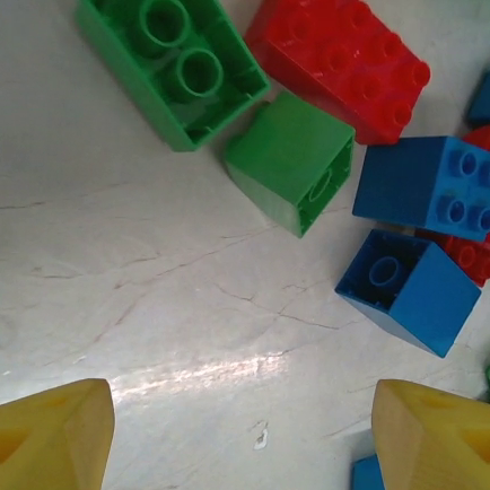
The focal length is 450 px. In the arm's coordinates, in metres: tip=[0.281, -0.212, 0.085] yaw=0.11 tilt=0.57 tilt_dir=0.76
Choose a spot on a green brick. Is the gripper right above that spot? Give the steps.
Green brick: at (291, 162)
Going straight down, the gripper lands at: (152, 318)
Gap right in the image ≈ 0.037 m
Gap up in the image ≈ 0.052 m
Image right, in the arm's axes = (cos(yaw), sin(yaw)) = (cos(0.11), sin(0.11)) = (0.994, 0.110)
Image up, in the arm's axes = (-sin(yaw), cos(yaw)) = (-0.110, 0.994)
Move = gap right × image right + gap up × image up = 0.037 × (0.994, 0.110) + 0.052 × (-0.110, 0.994) = (0.031, 0.056) m
Target = tip + move = (0.281, -0.212) + (0.031, 0.056) = (0.312, -0.156) m
Length of the move = √(0.031² + 0.056²) = 0.064 m
Lined up (within 0.02 m)? 0.064 ≥ 0.02, so no
